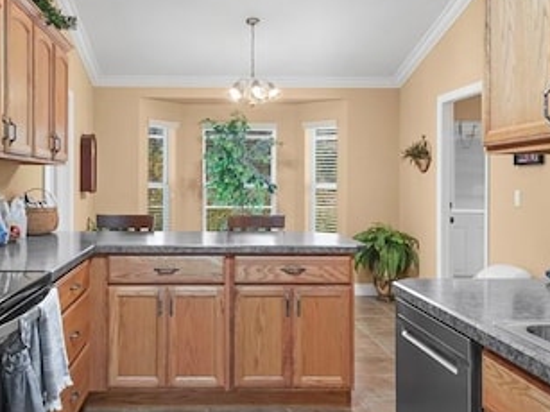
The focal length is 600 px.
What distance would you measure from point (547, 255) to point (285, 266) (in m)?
1.94

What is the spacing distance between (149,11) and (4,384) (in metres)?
4.02

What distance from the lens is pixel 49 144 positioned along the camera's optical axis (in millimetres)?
3327

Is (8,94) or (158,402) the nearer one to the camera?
(8,94)

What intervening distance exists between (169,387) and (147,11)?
3251mm

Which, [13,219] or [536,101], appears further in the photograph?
[13,219]

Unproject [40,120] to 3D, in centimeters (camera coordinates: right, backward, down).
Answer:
(-129, -314, -47)

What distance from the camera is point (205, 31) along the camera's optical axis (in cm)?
541

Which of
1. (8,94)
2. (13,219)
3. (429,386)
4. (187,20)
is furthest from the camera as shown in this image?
(187,20)

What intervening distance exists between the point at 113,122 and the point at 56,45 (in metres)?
2.99

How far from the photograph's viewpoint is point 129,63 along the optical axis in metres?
6.05

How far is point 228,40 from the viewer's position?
5619mm

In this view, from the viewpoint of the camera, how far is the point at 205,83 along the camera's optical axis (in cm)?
644

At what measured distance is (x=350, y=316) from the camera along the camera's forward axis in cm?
335

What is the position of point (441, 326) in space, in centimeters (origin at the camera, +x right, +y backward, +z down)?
(46, -178, 34)

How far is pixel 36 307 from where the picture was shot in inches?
74.7

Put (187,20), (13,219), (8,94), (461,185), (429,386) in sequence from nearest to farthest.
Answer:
1. (429,386)
2. (8,94)
3. (13,219)
4. (187,20)
5. (461,185)

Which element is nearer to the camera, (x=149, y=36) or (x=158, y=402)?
(x=158, y=402)

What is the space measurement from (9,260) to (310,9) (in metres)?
3.53

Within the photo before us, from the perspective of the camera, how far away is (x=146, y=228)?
4508 mm

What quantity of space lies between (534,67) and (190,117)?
18.5ft

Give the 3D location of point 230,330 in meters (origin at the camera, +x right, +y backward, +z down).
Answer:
(-0.25, -3.27, 0.67)

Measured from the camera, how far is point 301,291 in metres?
3.30
